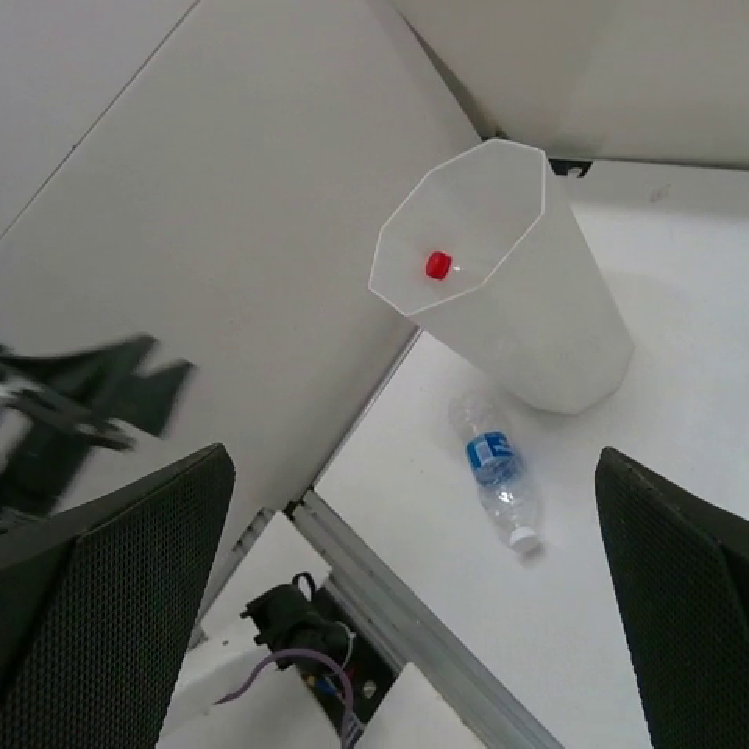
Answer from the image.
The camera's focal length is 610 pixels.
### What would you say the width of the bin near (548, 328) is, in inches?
7.3 inches

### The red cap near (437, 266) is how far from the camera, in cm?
72.6 centimeters

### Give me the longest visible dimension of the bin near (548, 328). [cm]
32.5 centimeters

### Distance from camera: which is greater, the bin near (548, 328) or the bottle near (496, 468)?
The bottle

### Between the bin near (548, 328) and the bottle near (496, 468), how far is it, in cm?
21.0 centimeters

